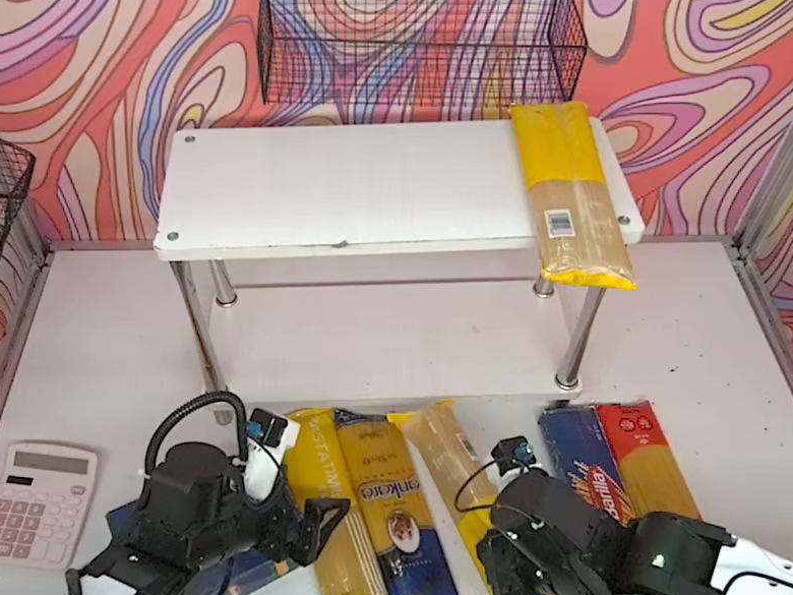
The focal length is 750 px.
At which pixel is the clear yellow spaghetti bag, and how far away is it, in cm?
(578, 230), 72.7 cm
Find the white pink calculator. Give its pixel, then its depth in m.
(37, 519), 0.904 m
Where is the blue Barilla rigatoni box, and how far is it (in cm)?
(255, 564), 82.1 cm
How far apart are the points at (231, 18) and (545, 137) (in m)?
0.45
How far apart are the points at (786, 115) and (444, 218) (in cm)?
67.7
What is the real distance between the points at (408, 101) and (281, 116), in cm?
18.8
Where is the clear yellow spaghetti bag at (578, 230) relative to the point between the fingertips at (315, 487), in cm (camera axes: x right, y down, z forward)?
26.4, -27.9, -12.0
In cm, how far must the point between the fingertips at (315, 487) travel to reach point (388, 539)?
11.5
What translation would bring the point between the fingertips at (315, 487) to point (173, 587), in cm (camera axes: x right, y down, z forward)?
-10.8, 3.5, -21.4
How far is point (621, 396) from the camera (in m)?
1.05
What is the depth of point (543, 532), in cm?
58.6
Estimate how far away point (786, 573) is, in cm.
51.1
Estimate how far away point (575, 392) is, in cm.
99.1
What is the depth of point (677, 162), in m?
1.17
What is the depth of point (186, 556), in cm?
65.9
